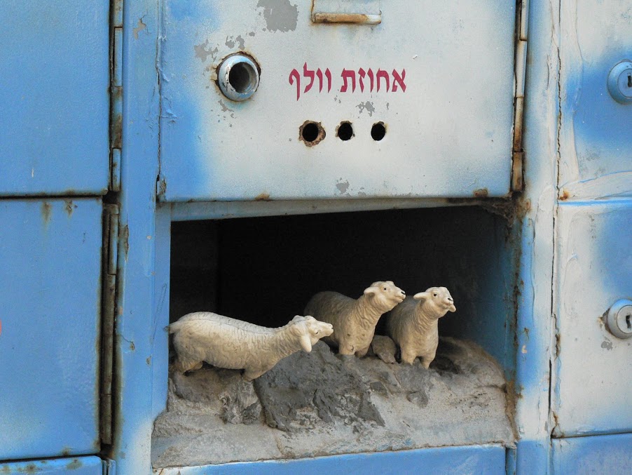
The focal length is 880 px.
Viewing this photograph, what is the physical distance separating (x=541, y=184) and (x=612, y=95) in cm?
31

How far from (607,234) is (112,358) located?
131 cm

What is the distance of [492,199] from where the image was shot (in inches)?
91.8

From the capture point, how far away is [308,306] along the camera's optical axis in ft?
8.61

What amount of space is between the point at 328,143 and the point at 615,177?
813 mm

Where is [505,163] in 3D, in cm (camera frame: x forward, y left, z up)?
(227, -49, 19)

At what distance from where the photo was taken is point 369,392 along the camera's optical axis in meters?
2.32

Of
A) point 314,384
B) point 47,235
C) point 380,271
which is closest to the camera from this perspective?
point 47,235

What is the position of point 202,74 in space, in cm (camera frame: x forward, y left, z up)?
(201, 26, 37)

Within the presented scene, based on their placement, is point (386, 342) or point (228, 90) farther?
point (386, 342)

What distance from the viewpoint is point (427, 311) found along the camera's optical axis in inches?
91.9

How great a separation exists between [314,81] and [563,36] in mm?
693

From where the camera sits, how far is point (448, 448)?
2244 millimetres

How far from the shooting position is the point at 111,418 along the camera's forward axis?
2.02 meters

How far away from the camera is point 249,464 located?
207 cm

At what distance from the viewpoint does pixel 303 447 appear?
2139 millimetres

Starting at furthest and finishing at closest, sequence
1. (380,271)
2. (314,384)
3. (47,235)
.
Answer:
(380,271), (314,384), (47,235)

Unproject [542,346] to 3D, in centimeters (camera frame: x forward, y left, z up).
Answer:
(232, -60, -29)

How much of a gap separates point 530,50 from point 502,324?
2.40 feet

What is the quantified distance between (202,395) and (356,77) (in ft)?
2.84

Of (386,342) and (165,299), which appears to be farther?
(386,342)

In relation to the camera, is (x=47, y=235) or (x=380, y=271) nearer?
(x=47, y=235)

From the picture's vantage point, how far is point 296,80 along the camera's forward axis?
2.08m
